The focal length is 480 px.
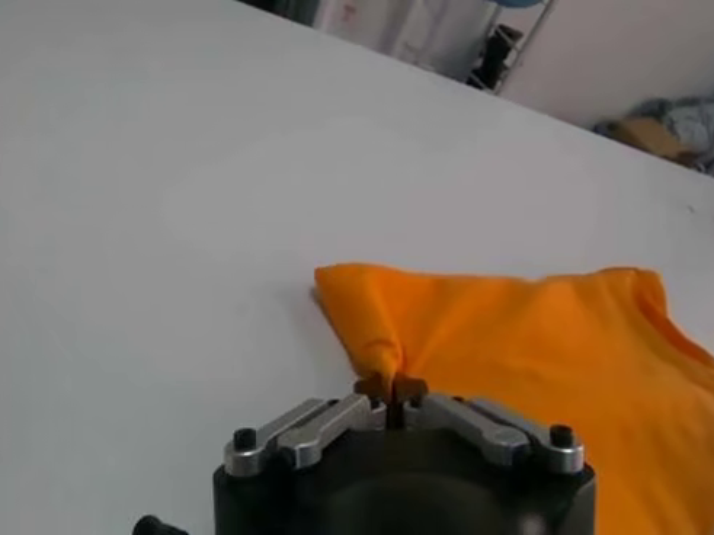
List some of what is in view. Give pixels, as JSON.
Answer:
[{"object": "shirt", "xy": [550, 349]}]

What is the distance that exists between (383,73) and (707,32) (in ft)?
7.79

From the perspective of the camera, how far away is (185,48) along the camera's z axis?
36.8cm

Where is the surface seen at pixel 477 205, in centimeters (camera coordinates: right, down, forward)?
(9.6, -4.9, 37.8)

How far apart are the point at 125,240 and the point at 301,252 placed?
8.7 cm

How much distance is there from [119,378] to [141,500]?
0.152ft

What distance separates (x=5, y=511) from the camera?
0.461 feet

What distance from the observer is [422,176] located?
0.38 m

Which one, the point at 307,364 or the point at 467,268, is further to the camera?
the point at 467,268

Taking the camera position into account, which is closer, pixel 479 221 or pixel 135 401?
pixel 135 401

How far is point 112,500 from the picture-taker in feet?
0.50

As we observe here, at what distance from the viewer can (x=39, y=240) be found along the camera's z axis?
0.21 metres

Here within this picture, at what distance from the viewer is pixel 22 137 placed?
0.24 meters

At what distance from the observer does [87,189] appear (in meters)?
0.24

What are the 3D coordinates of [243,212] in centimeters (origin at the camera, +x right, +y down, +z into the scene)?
(-6.3, -3.0, 26.8)

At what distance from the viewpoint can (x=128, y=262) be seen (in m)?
0.22

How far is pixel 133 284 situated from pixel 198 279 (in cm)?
2.8

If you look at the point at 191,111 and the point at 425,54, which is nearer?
the point at 191,111
